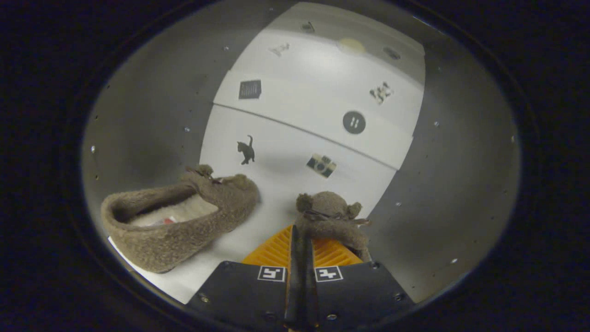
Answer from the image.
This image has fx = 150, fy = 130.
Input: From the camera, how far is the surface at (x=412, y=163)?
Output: 18.0 cm
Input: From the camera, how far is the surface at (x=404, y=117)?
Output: 18.4 cm
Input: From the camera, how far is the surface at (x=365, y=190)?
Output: 22.5 cm
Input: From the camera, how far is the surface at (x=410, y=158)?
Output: 18.6 cm
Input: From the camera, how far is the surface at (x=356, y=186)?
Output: 22.5 cm
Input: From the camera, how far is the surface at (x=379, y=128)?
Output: 19.5 cm
